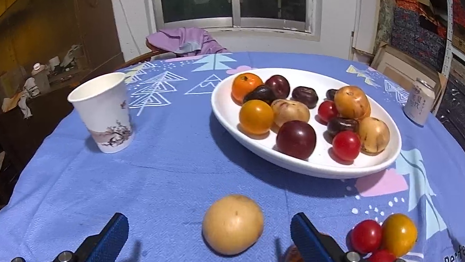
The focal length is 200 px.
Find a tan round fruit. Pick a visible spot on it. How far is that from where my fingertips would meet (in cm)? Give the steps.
Where the fingertips would meet: pixel (208, 211), depth: about 13.1 cm
Tan round fruit: pixel (232, 225), depth: about 12.1 cm
Ahead = object depth - fingertip depth = 12.1 - 13.1 = -1.0 cm
Right of the fingertips: about 1.6 cm
Down from the fingertips: about 0.7 cm
Straight-line distance = sqrt(ahead^2 + right^2 + down^2) = sqrt((-1.0)^2 + 1.6^2 + 0.7^2) = 2.0 cm
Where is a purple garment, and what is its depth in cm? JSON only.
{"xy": [186, 40], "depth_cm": 90.1}
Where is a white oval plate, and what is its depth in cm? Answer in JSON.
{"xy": [309, 165], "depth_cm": 13.8}
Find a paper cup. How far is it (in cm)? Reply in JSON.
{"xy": [105, 111], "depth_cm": 18.9}
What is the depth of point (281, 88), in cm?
25.1
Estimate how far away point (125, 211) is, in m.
0.17
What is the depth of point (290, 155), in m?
0.17
